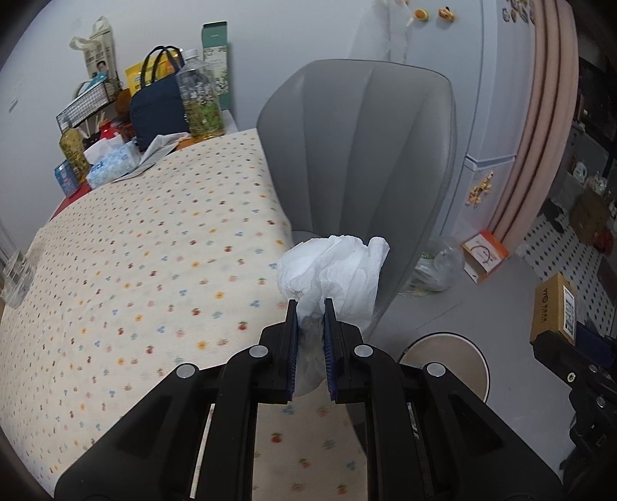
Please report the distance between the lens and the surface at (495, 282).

approx. 0.962 m

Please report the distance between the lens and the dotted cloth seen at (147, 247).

approx. 0.242 m

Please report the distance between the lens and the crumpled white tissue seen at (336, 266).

approx. 0.141 m

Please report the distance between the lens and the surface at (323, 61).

approx. 0.454 m

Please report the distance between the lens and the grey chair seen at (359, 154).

approx. 0.472 m

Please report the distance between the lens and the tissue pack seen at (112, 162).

approx. 0.384 m

